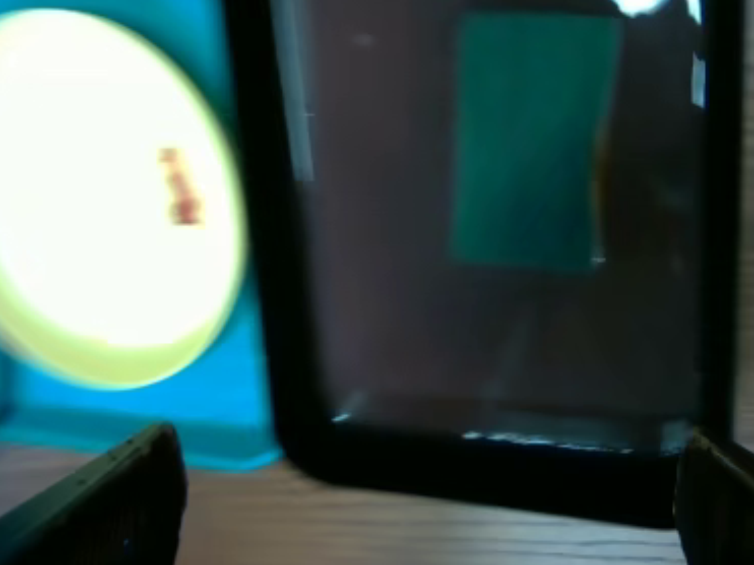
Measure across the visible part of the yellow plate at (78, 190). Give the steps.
True size ≈ 19.1 cm
Edge pixels: (0, 18), (167, 375)
Size in the image = sqrt((167 - 0)^2 + (375 - 18)^2) = 394 px
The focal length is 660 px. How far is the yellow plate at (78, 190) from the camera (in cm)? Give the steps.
Depth = focal length * true size / size in the image = 660 * 19.1 / 394 = 32.0 cm
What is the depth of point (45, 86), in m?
0.325
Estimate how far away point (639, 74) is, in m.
0.247
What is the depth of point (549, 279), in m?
0.276
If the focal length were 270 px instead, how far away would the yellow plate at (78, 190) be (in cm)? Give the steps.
Depth = focal length * true size / size in the image = 270 * 19.1 / 394 = 13.1 cm
